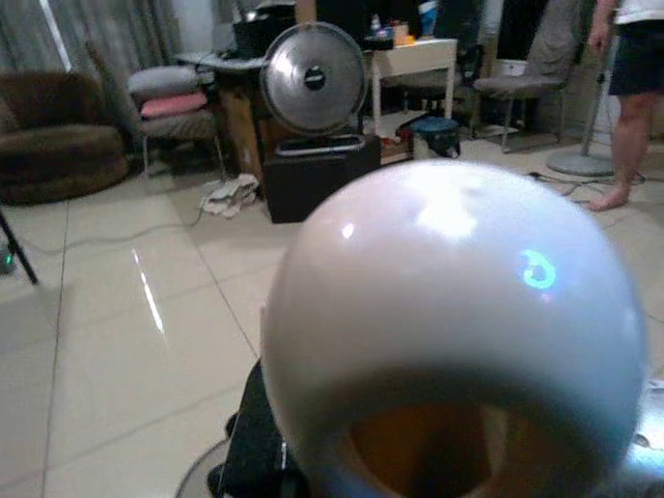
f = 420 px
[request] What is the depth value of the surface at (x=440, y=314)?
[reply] 7.2 centimeters
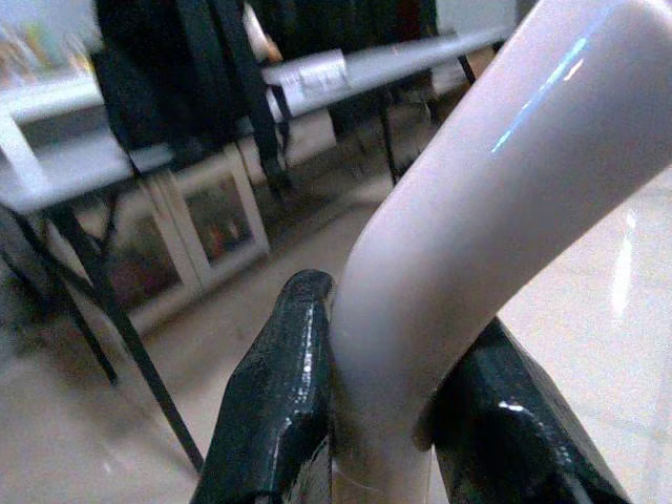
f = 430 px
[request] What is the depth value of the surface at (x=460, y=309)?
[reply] 5.9 centimeters
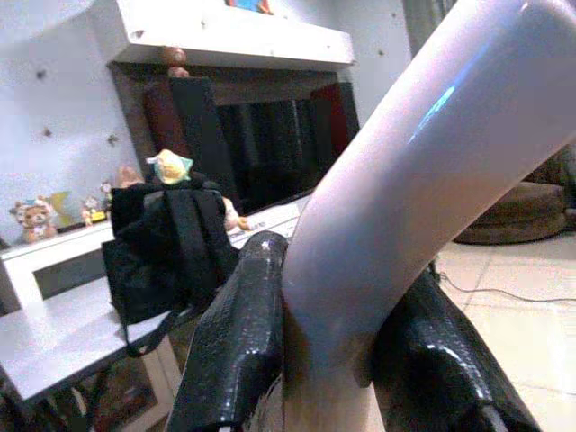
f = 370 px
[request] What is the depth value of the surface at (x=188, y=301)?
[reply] 71.4 centimeters
